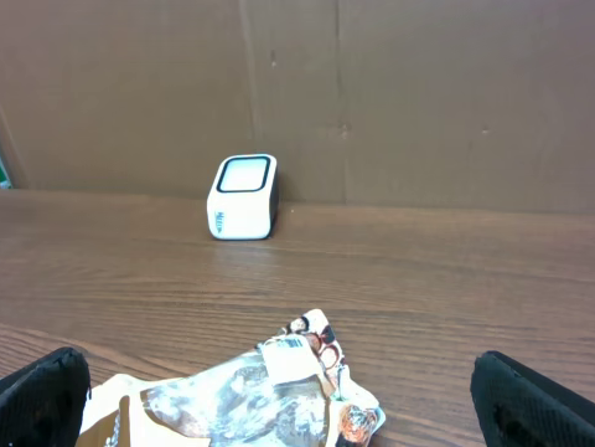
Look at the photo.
I'm about to grab the white printed label. How wide is it? Tell me briefly.
Answer: About 3.7 centimetres, judging by the image.
i need the depth for the white printed label
Answer in a sentence.
Answer: It's about 30.9 centimetres away.
